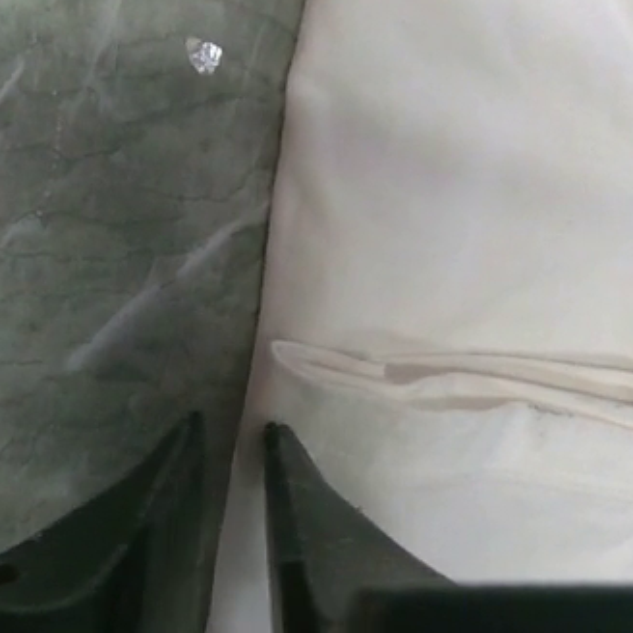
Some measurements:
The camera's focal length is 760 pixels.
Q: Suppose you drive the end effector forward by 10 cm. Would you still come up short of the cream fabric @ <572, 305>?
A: no
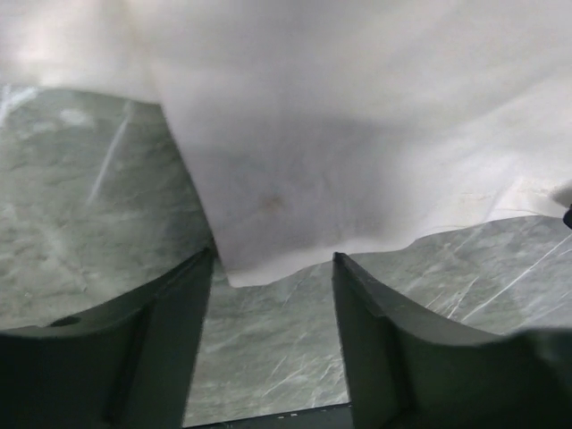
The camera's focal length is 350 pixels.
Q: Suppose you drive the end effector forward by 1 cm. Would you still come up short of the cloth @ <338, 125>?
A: yes
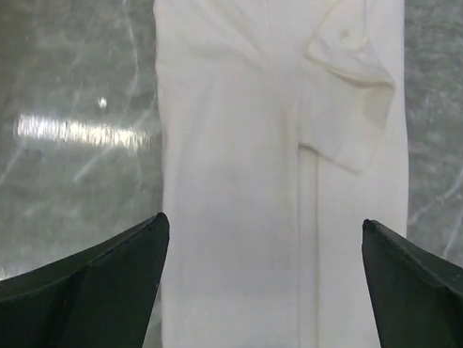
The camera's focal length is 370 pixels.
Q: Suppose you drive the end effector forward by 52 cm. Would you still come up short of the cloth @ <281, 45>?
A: no
